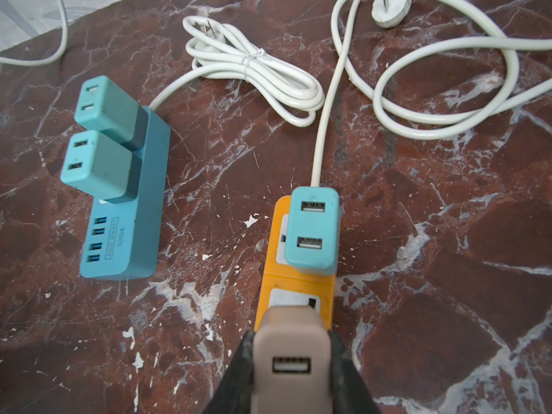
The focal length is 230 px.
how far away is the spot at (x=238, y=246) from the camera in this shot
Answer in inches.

8.2 in

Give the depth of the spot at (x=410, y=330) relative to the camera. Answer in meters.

0.157 m

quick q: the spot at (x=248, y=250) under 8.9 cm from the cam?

No

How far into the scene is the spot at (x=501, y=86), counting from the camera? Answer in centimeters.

19.2 cm

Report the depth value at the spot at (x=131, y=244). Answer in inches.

8.0 in

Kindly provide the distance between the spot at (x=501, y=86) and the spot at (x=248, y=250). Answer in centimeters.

25.7 cm

